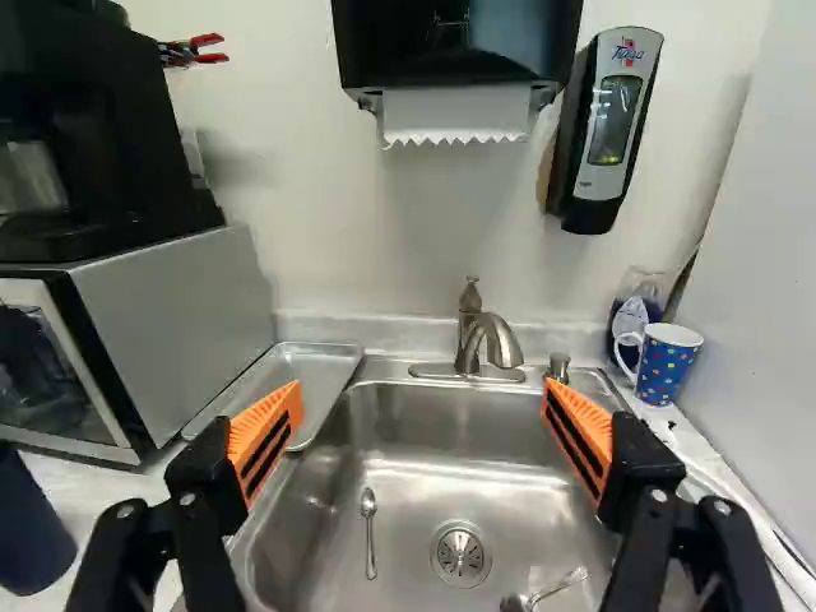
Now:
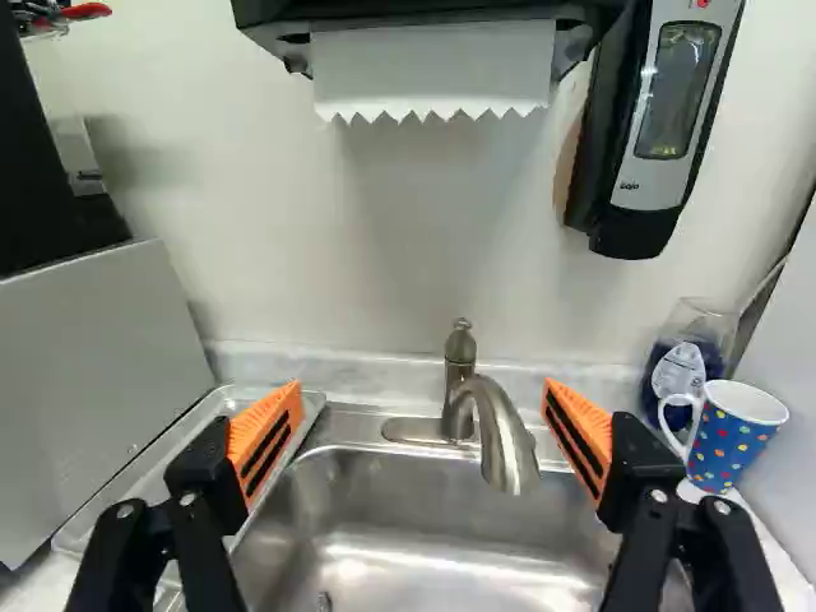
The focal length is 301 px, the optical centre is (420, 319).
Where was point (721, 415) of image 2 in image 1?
[654, 343]
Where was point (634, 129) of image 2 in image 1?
[587, 145]
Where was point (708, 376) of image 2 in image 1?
[650, 320]
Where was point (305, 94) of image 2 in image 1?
[363, 121]
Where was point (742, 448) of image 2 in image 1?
[671, 365]
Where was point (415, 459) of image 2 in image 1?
[436, 388]
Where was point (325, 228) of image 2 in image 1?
[366, 217]
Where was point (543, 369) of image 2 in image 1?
[534, 325]
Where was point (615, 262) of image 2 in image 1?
[580, 238]
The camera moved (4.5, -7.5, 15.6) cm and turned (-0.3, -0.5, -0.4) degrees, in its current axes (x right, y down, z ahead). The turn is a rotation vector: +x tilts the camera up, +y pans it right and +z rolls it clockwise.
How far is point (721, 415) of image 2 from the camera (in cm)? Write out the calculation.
Match in image 1: (654, 343)
Lens distortion: too large to triangulate
Estimated depth ≈ 35.7 cm
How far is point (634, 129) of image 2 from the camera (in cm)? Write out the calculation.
Match in image 1: (587, 145)
Lens distortion: small
With the camera's turn undone = (587, 145) rotated by (0.3, 0.5, 0.4) degrees = (592, 143)
Shift in x = 592 - 634 = -42 px
Pixels from centre = 592 - 420 = 172 px
Depth = (focal length * move right - pixels from centre * move ahead) / shift = (301 * 4.5 - 172 * 15.6) / (-42) = (1354.5 - 2683.2) / (-42) = -1328.7 / (-42) = 31.6 cm
